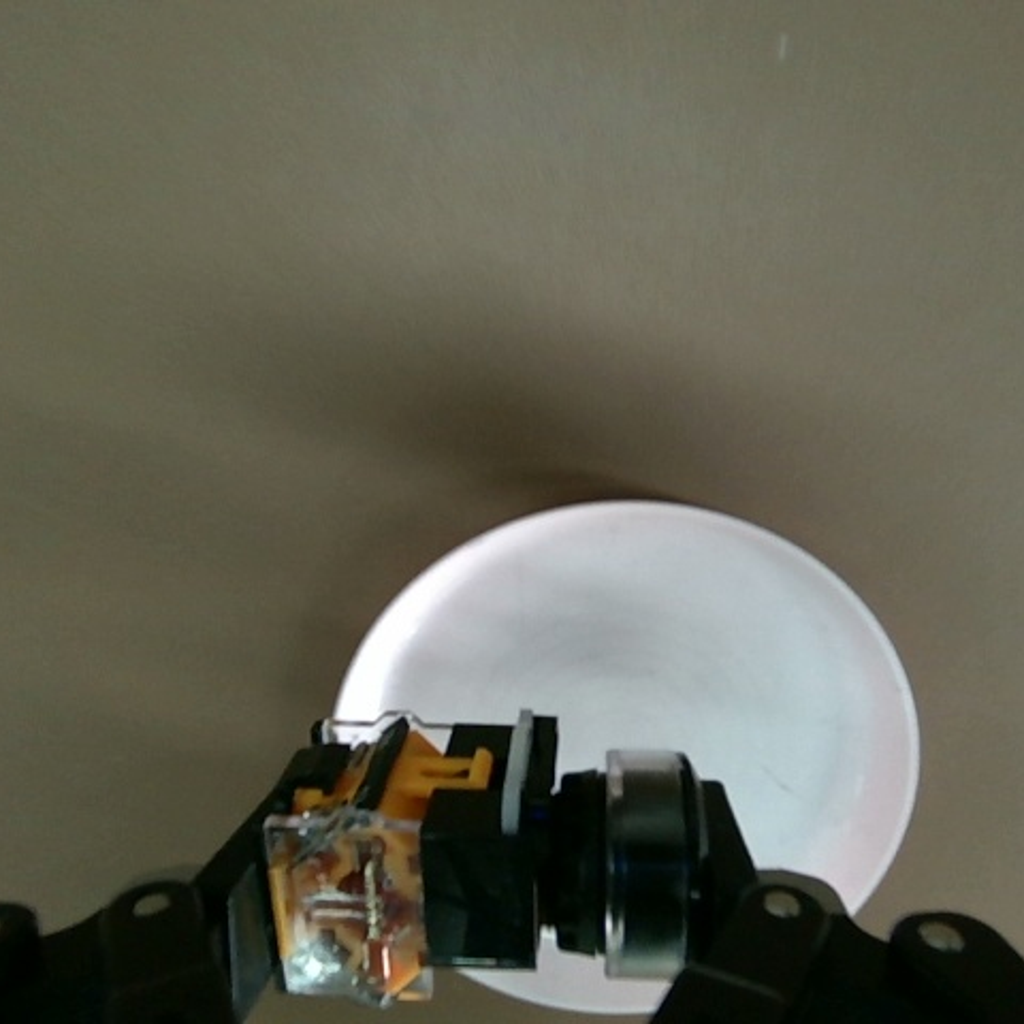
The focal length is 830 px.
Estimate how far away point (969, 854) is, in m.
0.293
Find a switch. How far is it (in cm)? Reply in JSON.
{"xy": [489, 854], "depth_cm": 11.9}
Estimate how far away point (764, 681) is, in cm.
27.0
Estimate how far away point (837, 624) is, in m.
0.257
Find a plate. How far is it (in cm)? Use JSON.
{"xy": [726, 641], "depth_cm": 26.6}
